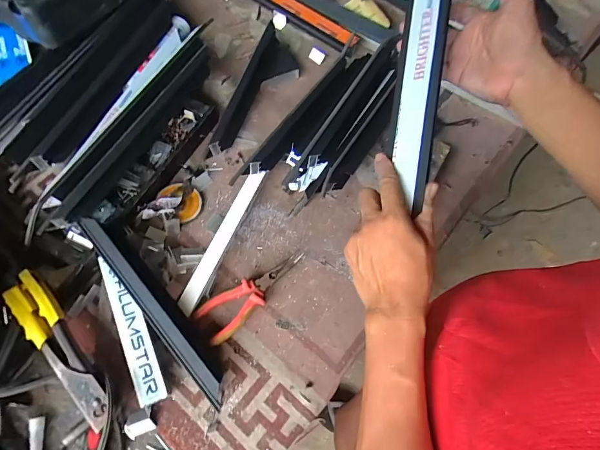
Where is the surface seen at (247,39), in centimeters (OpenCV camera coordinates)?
(-11.7, -41.6, 82.7)

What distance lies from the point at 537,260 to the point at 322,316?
1.10 metres

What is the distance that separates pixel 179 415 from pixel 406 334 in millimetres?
386

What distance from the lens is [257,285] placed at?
1.992 feet

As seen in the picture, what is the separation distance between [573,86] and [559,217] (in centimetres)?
127.7

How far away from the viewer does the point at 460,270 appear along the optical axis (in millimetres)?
1331

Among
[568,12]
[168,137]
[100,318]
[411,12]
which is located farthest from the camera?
[568,12]

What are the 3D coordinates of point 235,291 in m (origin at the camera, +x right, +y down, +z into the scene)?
(-0.103, 0.108, 0.597)

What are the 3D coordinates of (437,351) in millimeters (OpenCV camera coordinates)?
(127, 117, 342)

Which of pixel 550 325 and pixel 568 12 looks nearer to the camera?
pixel 550 325

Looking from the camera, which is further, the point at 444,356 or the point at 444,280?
the point at 444,280

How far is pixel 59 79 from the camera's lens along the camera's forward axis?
27.71 inches

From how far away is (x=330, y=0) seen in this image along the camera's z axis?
34.51 inches

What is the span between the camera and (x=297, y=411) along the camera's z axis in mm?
543

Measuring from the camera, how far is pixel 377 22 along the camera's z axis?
861 millimetres

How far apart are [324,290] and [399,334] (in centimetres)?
29.6

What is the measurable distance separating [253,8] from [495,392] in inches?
34.73

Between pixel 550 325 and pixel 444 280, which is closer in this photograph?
pixel 550 325

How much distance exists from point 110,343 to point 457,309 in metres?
0.52

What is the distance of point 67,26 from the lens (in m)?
0.68

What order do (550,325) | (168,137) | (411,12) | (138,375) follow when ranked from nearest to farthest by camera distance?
(550,325), (411,12), (138,375), (168,137)

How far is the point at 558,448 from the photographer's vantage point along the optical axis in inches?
6.42

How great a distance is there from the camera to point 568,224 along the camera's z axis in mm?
1392
